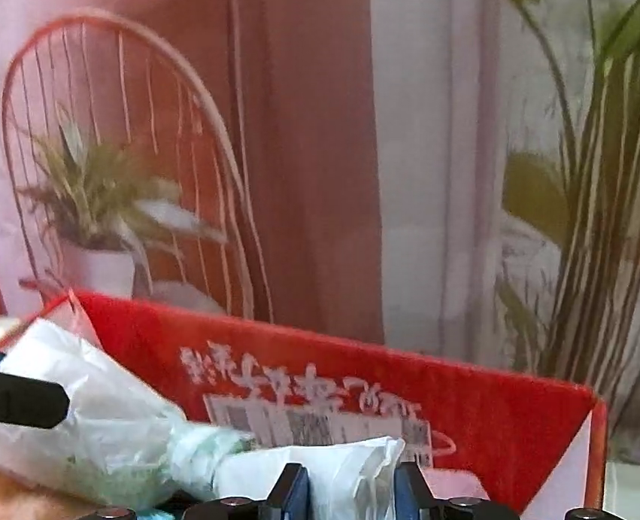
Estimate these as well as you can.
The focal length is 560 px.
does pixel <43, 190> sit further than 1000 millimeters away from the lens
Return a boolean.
false
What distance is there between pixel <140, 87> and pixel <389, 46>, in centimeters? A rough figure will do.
About 23 centimeters.
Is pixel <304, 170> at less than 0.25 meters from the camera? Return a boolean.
false
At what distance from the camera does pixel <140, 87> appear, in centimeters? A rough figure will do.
It's about 46 centimeters away.
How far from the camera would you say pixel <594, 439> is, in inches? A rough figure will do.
Close to 7 inches.
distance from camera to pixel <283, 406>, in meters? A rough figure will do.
Roughly 0.27 meters from the viewpoint.
